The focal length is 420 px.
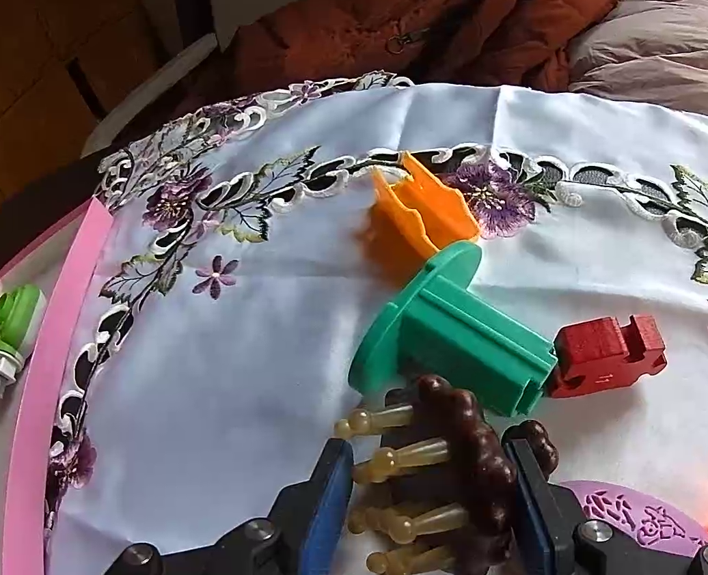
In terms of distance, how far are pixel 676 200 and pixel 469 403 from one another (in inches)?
7.48

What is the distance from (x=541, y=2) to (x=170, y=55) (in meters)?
1.358

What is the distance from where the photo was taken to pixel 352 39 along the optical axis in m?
0.532

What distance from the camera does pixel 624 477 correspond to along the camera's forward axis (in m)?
0.117

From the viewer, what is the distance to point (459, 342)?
13.4 cm

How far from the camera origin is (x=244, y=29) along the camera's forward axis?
689 millimetres

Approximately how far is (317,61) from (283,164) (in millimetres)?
309

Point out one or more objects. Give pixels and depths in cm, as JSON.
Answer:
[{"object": "desk", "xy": [223, 408], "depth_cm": 17.9}]

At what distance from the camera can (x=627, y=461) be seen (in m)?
0.119

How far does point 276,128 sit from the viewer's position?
0.324 meters

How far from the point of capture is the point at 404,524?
0.089 m

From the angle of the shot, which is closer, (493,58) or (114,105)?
(493,58)

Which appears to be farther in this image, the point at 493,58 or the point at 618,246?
the point at 493,58

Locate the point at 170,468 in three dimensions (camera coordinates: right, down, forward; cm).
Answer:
(-8.7, 7.8, 16.7)

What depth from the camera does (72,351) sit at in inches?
9.47

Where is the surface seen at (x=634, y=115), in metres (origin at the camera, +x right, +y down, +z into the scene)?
(0.194, -0.133, 0.237)

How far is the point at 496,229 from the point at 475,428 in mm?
130

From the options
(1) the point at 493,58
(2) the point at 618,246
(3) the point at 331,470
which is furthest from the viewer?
(1) the point at 493,58
